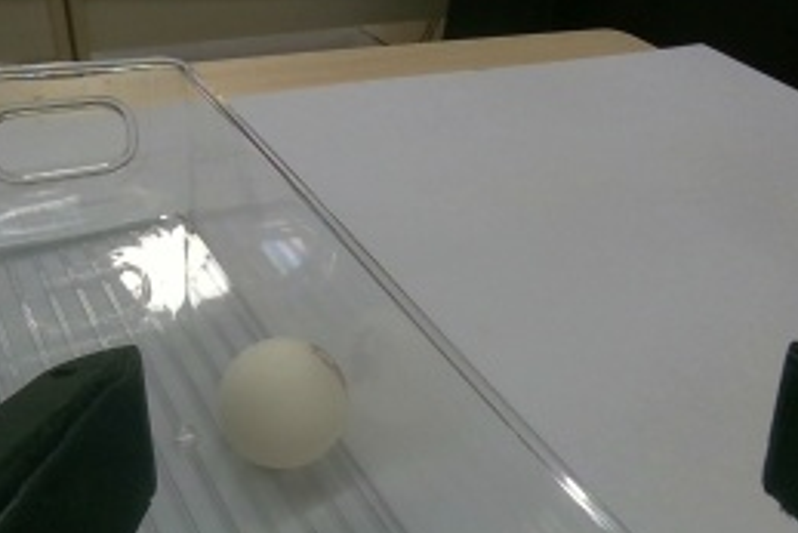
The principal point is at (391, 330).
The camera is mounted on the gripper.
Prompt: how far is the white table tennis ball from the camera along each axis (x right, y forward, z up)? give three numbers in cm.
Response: -3.2, 19.8, -1.6

